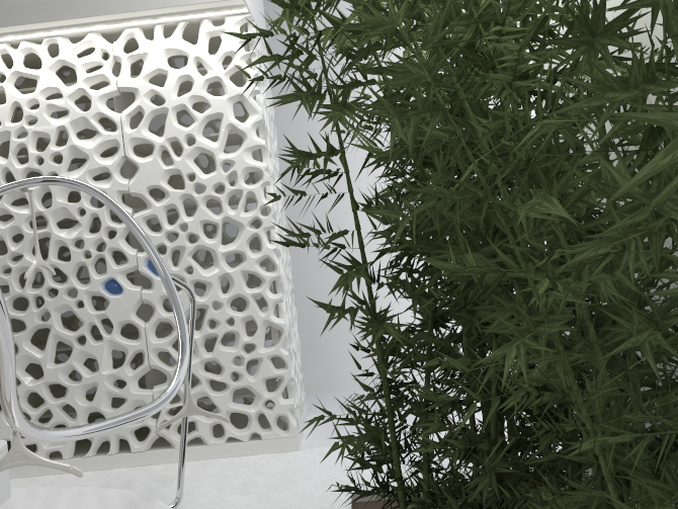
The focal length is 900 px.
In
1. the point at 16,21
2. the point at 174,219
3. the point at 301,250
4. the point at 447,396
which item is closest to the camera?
the point at 447,396

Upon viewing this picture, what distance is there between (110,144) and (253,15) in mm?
1379

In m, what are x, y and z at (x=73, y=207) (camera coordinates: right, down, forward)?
(-1.89, -0.33, 6.35)

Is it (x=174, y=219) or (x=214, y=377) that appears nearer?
(x=214, y=377)

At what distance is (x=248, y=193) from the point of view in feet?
20.8

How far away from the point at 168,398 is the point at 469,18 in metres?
2.75

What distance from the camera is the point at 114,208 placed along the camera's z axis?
5427 mm

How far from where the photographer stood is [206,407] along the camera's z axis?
754cm

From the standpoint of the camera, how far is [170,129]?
249 inches

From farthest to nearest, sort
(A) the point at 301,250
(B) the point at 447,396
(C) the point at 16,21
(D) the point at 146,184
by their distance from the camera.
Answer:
1. (A) the point at 301,250
2. (D) the point at 146,184
3. (C) the point at 16,21
4. (B) the point at 447,396

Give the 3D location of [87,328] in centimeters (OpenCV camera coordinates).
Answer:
(-180, 53, 639)

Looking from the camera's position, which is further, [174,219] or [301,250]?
[301,250]

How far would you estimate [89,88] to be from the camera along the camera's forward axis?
20.9 ft

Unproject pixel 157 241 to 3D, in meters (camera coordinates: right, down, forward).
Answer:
(-1.29, -0.09, 6.35)

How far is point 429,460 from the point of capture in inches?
160

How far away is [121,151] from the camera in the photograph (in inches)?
249

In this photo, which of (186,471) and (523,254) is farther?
(186,471)

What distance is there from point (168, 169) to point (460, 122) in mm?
4083

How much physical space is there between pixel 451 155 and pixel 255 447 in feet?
12.1

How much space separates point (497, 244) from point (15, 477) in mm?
4964

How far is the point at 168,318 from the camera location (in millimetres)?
6365

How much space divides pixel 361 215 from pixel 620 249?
7166 millimetres

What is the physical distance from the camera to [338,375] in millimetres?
8632
